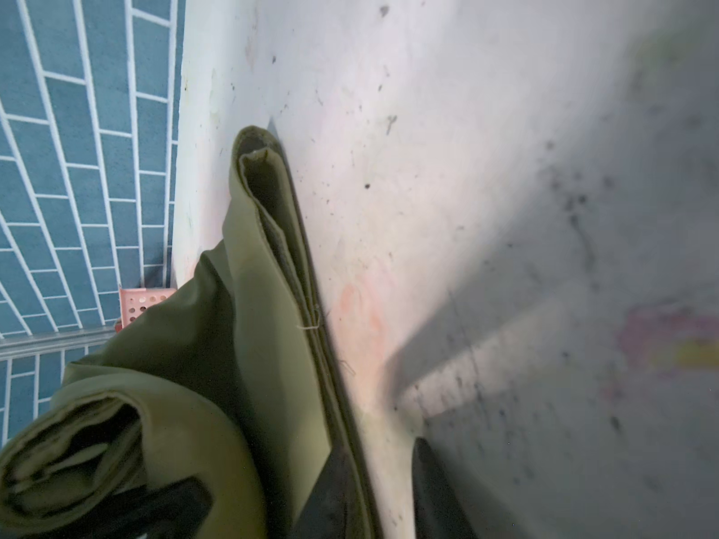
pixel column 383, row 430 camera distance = 11.0 cm
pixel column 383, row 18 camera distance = 9.8 cm
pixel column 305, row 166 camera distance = 14.6 cm
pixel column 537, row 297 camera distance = 6.4 cm
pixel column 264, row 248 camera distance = 14.9 cm
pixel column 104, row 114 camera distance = 42.4 cm
